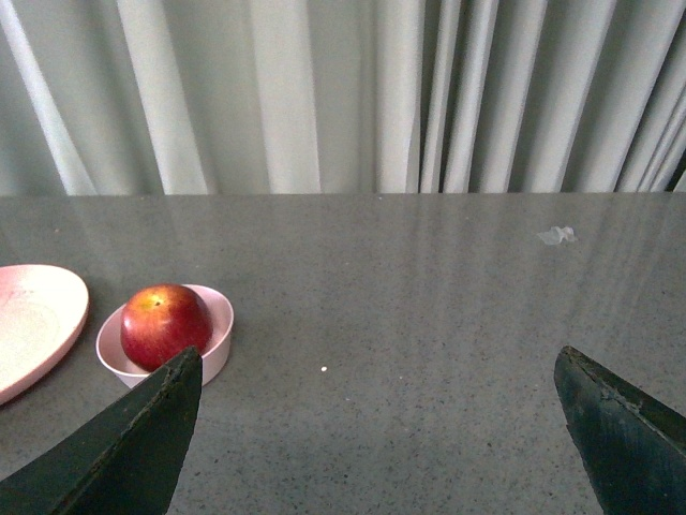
Operator: I want to know how far the spot at x=102, y=403 is from the camera. Give it in centimetres.
Robot: Roughly 35.9 cm
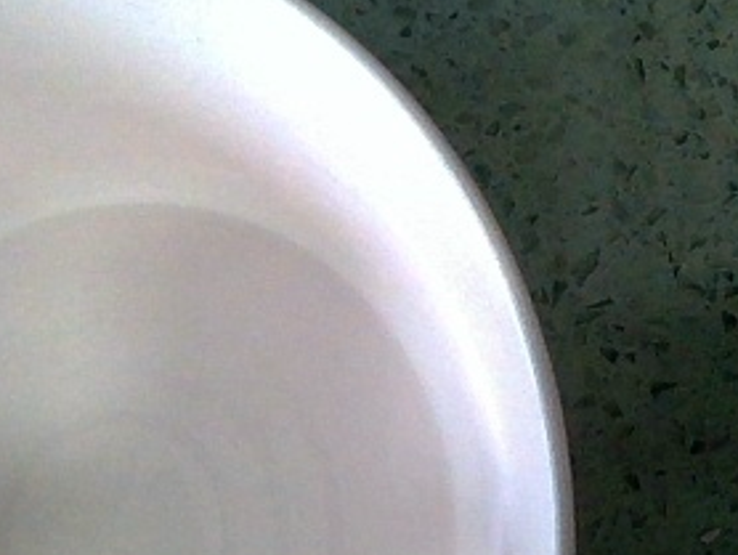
Operator: I want to know how far the spot at x=680, y=17 is from the camera. Give it in centimetres.
Robot: Roughly 13.3 cm
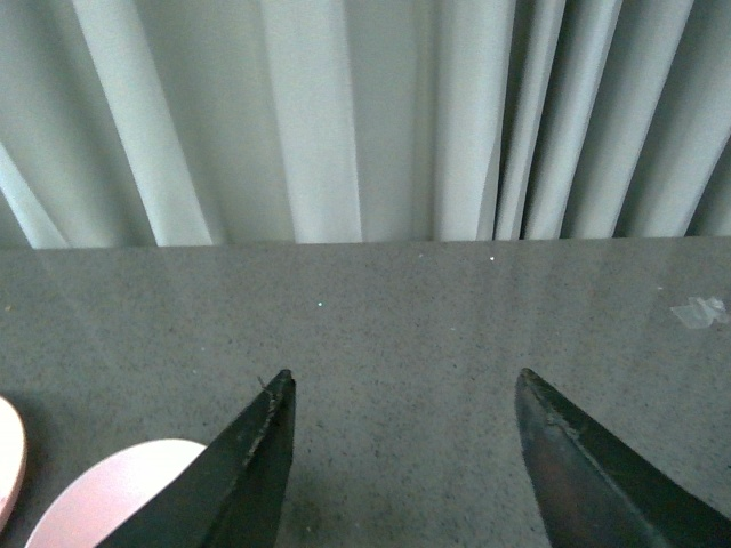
Operator: I want to know how far the spot at x=168, y=54 is from the camera. Give it in centimetres.
Robot: Roughly 45.3 cm
